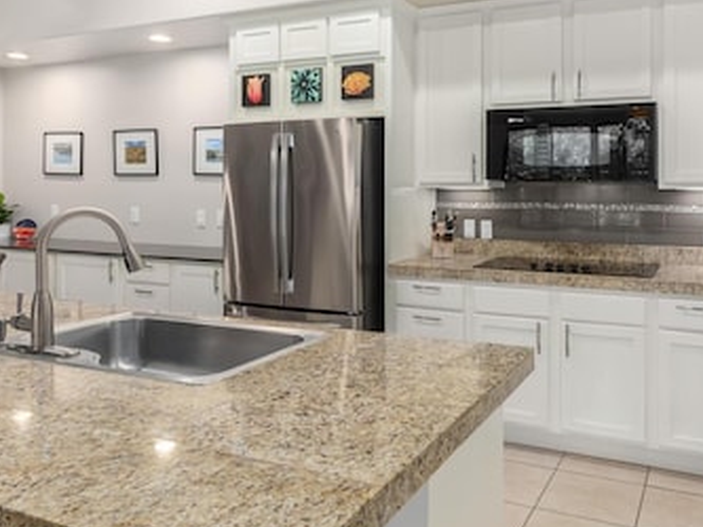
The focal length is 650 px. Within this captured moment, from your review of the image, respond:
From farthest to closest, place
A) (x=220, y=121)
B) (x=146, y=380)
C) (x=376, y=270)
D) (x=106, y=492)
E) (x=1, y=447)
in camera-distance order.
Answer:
1. (x=220, y=121)
2. (x=376, y=270)
3. (x=146, y=380)
4. (x=1, y=447)
5. (x=106, y=492)

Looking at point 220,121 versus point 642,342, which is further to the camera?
point 220,121

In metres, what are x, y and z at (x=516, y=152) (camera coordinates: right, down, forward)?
(0.89, -0.60, 3.39)

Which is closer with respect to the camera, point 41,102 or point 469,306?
point 469,306

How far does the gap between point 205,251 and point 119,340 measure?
2669mm

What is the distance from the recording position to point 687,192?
3.32 m

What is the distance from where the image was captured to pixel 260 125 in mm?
3736

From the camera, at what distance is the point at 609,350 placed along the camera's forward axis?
10.1ft

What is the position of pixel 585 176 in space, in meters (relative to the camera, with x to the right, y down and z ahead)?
(1.21, -0.45, 3.21)

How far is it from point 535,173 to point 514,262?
551 millimetres

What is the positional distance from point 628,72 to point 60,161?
462 cm

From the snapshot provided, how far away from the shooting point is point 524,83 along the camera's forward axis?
3.40 meters

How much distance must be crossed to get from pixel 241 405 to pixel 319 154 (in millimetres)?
2409

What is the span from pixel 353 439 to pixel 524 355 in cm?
66

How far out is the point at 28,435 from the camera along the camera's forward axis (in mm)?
1186

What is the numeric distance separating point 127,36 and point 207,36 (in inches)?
21.3

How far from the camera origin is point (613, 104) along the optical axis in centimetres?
316

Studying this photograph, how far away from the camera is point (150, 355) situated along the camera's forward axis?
2.09 meters

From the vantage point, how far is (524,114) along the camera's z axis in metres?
3.37

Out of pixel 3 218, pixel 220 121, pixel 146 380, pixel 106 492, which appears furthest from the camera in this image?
pixel 3 218

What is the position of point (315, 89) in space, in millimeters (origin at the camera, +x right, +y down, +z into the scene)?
(-196, -1003, 3705)

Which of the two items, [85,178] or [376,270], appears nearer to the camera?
[376,270]

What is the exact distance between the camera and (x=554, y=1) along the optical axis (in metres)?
3.26
